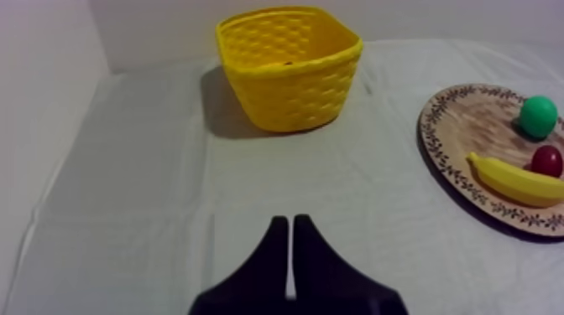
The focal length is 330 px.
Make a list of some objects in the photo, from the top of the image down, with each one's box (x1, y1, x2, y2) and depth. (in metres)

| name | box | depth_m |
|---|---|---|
| yellow basket | [216, 7, 363, 132] | 0.368 |
| brown patterned plate | [419, 84, 564, 237] | 0.444 |
| green ball | [519, 96, 558, 138] | 0.376 |
| dark red ball | [530, 145, 563, 178] | 0.318 |
| yellow banana | [467, 152, 564, 207] | 0.304 |

